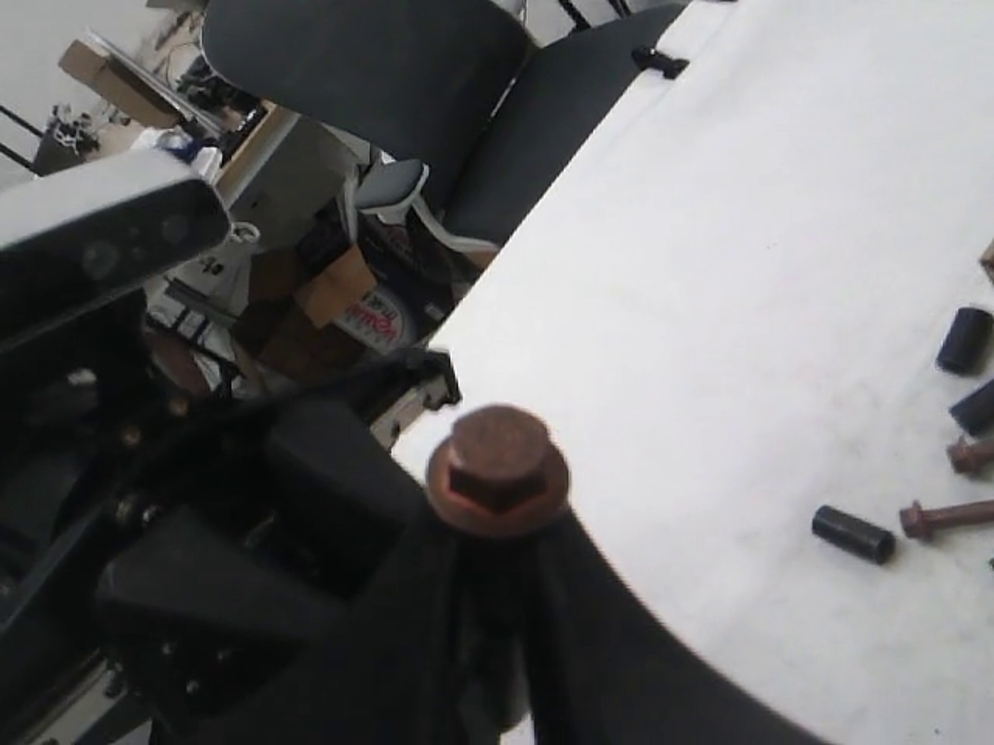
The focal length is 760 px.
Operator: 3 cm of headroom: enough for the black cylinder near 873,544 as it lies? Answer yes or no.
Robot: yes
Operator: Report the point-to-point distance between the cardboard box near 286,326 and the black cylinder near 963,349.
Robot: approx. 186.3 cm
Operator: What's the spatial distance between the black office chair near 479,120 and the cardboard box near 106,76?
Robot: approx. 88.1 cm
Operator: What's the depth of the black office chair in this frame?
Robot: approx. 159.3 cm
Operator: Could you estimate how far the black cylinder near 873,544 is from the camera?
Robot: approx. 35.7 cm
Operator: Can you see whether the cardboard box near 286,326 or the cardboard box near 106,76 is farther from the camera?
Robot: the cardboard box near 286,326
